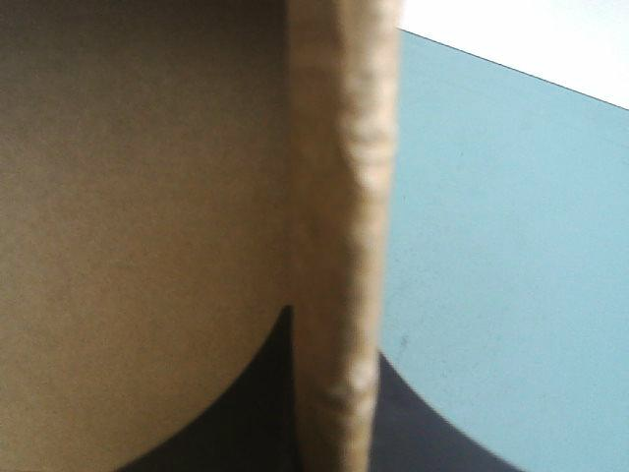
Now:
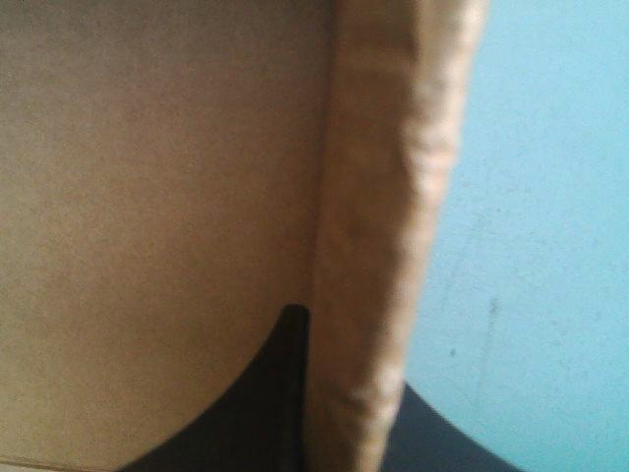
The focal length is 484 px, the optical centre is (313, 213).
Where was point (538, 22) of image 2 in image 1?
[442, 175]
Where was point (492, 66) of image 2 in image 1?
[412, 193]
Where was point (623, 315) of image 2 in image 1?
[482, 359]
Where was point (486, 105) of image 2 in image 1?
[404, 213]
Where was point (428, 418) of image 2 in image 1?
on the gripper
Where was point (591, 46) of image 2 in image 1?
[474, 193]
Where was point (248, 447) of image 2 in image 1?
on the gripper
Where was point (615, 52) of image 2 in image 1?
[490, 199]
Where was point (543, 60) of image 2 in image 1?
[443, 196]
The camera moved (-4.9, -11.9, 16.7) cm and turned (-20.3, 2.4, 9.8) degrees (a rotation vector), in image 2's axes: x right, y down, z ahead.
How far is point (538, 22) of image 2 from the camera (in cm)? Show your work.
In image 1: (442, 175)
Lens distortion: small
Without the rotation = (442, 175) rotated by (20.3, -2.4, -9.8) degrees = (408, -31)
Parallax in x = 408 − 538 = -130 px
Pixels from centre = 408 − 313 = 95 px
Depth = (focal length × move right − pixels from centre × move ahead) / parallax = (484 × (-4.9) − 95 × 16.7) / (-130) = (-2371.6 − 1586.5) / (-130) = -3958.1 / (-130) = 30.4 cm
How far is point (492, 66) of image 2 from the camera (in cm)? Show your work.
In image 1: (412, 193)
Lens distortion: small
Without the rotation = (412, 193) rotated by (20.3, -2.4, -9.8) degrees = (378, -4)
Parallax in x = 378 − 492 = -114 px
Pixels from centre = 378 − 313 = 65 px
Depth = (focal length × move right − pixels from centre × move ahead) / parallax = (484 × (-4.9) − 65 × 16.7) / (-114) = (-2371.6 − 1085.5) / (-114) = -3457.1 / (-114) = 30.3 cm
